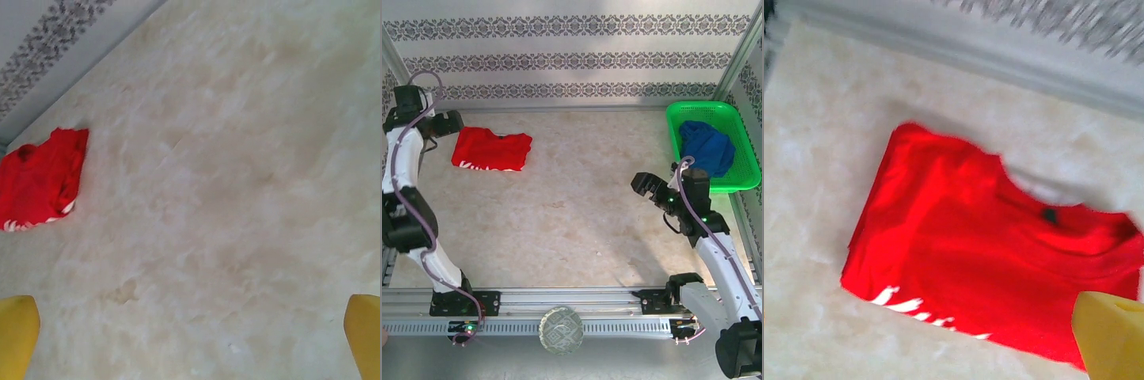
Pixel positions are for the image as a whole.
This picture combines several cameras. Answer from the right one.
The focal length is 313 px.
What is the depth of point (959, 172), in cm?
27.5
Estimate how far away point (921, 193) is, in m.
0.27
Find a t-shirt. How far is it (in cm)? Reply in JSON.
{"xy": [983, 260], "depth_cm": 27.2}
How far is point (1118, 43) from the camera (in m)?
0.35
